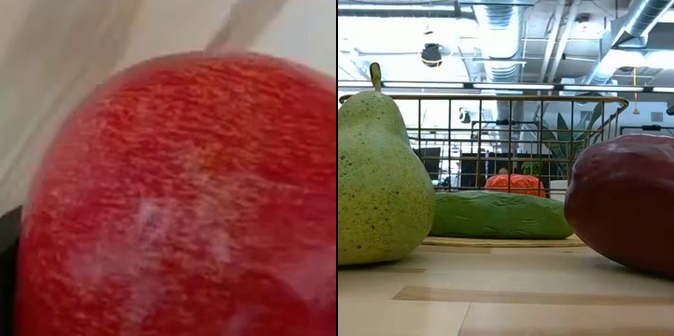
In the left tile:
The round red plastic apple seen at 244,237 appears at a camera distance of 68 mm.
The spot at 274,19 has a depth from the camera of 163 mm.
The depth of the spot at 190,289 is 69 mm.
Measured from the camera, the spot at 25,258 is 79 mm away.
From the viewpoint of this photo, the spot at 146,135 is 72 mm away.
The range from the camera to the spot at 66,44 is 158 mm.
As the crow flies, the spot at 274,19 to the spot at 66,44 is 63 mm.
